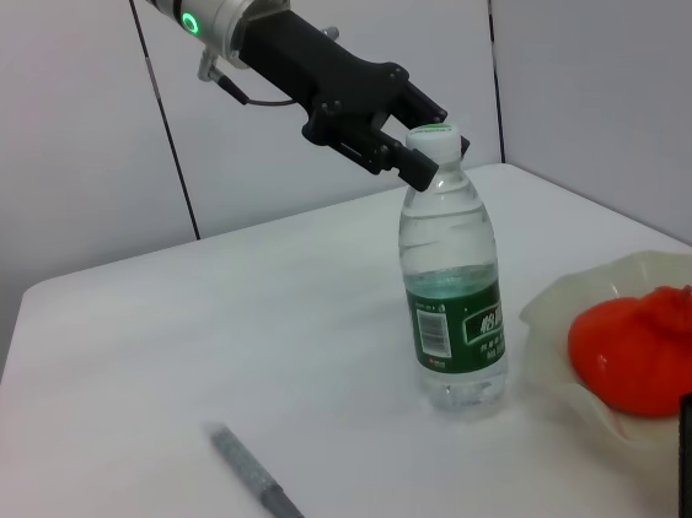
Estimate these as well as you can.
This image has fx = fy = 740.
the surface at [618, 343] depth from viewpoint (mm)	448
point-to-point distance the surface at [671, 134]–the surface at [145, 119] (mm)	532
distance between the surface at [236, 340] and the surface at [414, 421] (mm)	204
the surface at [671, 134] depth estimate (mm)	638
